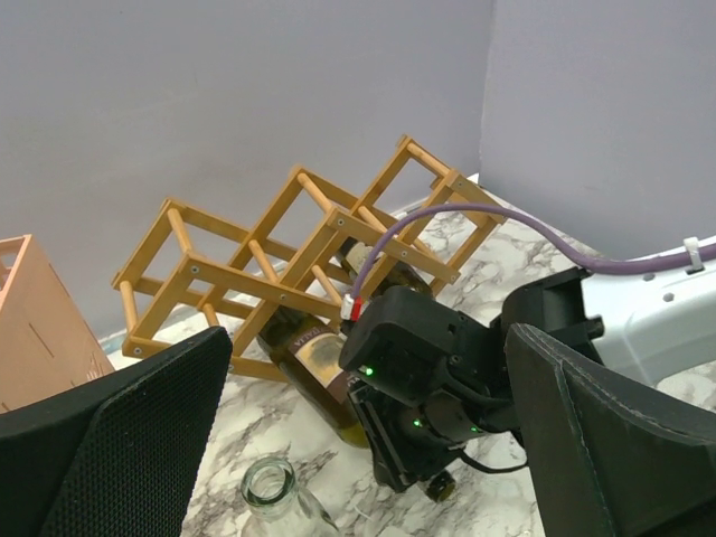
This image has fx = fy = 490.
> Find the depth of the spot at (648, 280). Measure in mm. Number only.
254
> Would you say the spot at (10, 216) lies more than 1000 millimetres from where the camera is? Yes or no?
No
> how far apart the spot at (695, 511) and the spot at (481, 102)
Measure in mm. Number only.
968
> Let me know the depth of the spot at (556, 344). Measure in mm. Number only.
120
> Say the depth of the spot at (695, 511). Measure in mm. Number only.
59
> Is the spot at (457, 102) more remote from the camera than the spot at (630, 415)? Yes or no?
Yes
